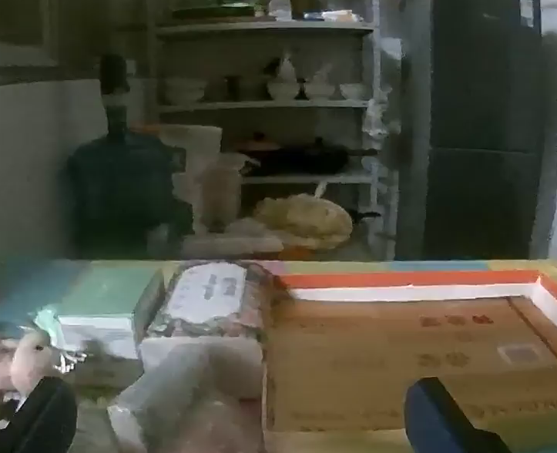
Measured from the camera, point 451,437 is 87 mm away.
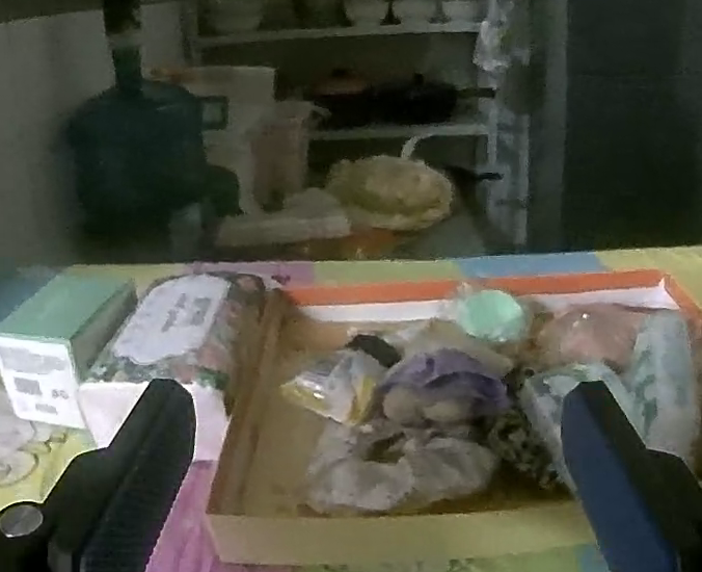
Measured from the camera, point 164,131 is 1106 mm away.
